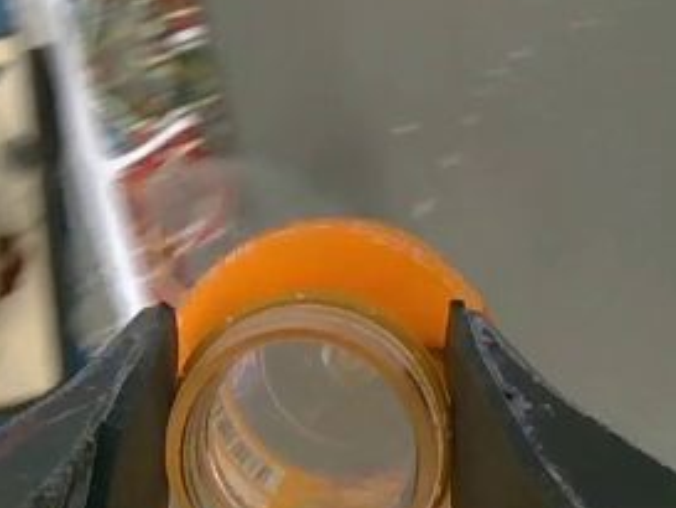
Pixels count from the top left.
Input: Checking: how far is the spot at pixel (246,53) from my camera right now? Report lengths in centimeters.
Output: 51.6 cm
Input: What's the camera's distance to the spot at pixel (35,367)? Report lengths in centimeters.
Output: 50.5 cm
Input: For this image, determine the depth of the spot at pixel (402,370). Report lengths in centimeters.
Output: 13.3 cm
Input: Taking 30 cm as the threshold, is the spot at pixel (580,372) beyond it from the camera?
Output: Yes
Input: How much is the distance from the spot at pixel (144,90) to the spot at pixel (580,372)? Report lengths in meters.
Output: 0.269 m
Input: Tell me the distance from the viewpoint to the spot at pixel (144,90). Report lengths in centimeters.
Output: 52.2 cm
